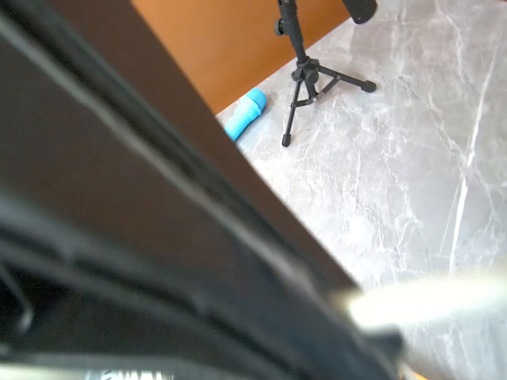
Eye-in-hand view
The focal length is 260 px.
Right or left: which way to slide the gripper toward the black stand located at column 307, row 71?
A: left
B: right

B

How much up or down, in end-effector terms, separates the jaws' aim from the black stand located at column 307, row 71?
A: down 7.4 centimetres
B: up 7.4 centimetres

B

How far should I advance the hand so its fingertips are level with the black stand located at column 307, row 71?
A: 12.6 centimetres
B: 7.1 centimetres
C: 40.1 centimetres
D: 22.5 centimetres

C

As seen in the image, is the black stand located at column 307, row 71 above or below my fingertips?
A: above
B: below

A

